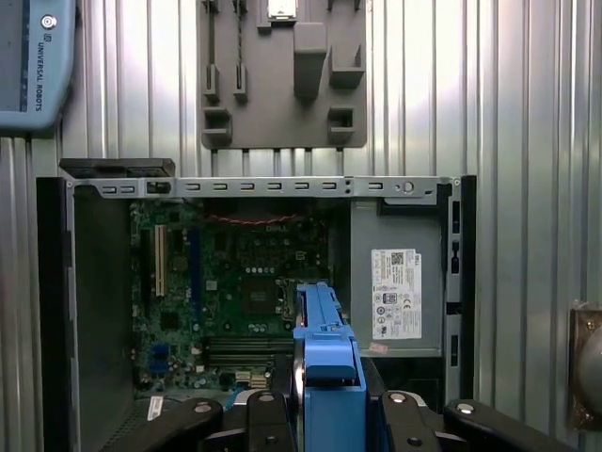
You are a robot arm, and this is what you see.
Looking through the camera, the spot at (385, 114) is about 473 mm away.
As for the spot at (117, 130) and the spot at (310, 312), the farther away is the spot at (117, 130).
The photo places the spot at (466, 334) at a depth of 308 mm.
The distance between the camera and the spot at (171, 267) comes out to 455 mm.
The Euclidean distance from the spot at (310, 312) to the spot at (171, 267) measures 306 mm.
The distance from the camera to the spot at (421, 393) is 323 mm.
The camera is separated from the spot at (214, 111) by 428 mm.
